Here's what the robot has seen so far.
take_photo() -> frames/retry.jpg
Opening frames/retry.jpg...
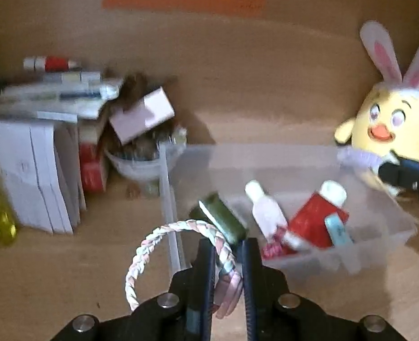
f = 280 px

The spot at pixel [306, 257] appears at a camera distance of 201 millimetres.
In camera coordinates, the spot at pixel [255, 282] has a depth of 87 millimetres.
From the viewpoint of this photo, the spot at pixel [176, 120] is 402 millimetres away.
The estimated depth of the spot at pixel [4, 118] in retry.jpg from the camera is 205 millimetres.
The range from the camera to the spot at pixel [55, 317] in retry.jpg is 201 millimetres.
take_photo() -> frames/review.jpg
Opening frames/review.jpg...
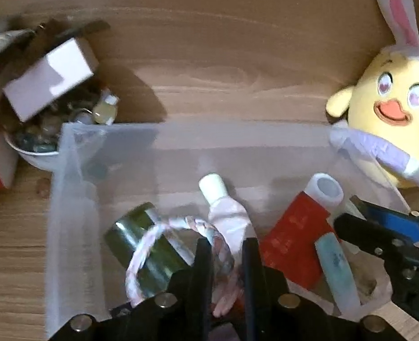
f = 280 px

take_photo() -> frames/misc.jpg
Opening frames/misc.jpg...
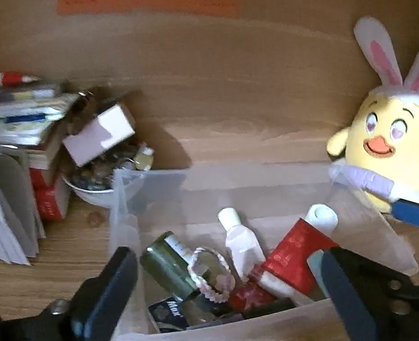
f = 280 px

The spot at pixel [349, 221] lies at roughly 292 millimetres from the camera.
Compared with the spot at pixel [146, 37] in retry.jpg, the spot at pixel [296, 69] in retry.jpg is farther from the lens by 64 millimetres.
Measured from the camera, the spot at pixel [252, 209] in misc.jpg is 318 millimetres away.
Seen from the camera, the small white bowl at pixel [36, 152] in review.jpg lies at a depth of 187 millimetres.
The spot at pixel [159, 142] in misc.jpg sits 366 millimetres from the camera.
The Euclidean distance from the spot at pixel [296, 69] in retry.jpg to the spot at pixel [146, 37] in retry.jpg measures 223 millimetres.
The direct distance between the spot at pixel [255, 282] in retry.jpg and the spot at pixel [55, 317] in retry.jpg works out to 219 millimetres.
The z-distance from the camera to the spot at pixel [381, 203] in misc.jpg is 313 millimetres.
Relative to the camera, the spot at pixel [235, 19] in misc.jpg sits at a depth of 289 millimetres.
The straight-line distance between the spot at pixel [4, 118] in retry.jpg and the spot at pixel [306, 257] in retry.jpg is 292 millimetres.
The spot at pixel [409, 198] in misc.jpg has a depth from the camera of 271 millimetres.
